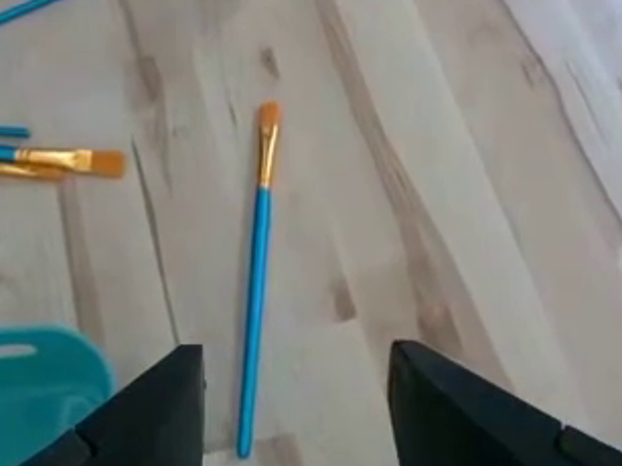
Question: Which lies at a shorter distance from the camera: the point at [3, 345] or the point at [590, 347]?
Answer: Closer: the point at [3, 345]

